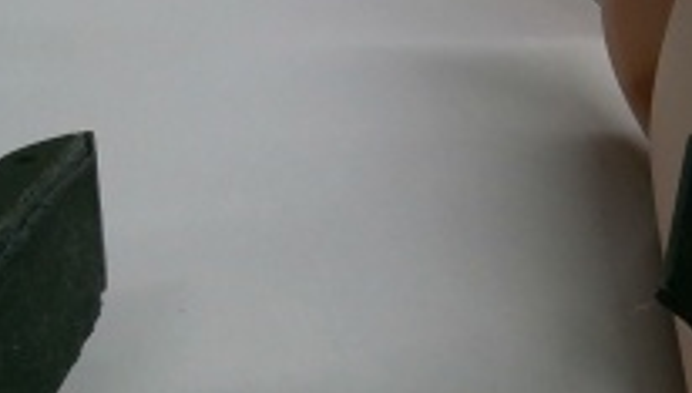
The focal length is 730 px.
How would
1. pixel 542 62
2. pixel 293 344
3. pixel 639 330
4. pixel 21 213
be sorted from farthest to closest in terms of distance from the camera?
pixel 542 62 → pixel 639 330 → pixel 293 344 → pixel 21 213

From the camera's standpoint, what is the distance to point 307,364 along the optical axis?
0.150 meters

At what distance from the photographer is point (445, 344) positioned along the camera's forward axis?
163 mm

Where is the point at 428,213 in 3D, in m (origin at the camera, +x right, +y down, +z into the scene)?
(0.021, 0.004, 0.190)

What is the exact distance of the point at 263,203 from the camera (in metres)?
0.177

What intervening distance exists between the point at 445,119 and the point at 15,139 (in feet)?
0.393

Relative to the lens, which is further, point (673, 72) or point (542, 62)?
point (542, 62)

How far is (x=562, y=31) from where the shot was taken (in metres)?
0.278

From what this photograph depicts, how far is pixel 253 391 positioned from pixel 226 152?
66 mm

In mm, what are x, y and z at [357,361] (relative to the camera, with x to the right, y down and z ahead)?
(2, 33, 154)

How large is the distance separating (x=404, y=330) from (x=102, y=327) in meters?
0.063

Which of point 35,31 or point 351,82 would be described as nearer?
point 35,31

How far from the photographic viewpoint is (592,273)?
19.0 cm

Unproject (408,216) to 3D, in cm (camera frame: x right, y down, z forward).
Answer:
(1.6, 0.5, 18.7)

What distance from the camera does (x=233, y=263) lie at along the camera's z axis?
0.162 metres

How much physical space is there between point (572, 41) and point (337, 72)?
104mm

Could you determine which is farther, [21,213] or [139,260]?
[139,260]

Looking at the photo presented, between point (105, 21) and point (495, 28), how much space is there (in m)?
0.139

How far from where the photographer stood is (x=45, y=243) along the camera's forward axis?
0.258 feet

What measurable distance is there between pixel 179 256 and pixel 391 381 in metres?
0.052

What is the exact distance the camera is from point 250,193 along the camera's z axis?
0.178 m

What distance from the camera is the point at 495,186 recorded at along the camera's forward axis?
20.4 centimetres

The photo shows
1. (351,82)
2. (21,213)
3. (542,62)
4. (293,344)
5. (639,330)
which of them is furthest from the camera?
(542,62)
